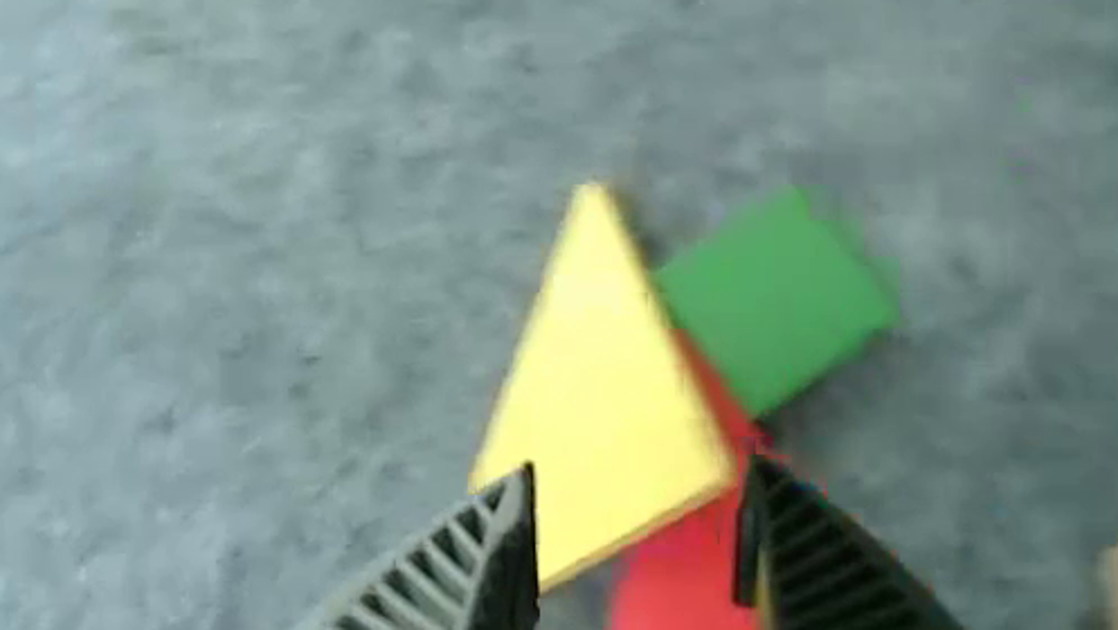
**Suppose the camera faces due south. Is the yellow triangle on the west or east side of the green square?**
east

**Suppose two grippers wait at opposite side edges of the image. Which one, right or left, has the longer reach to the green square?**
left

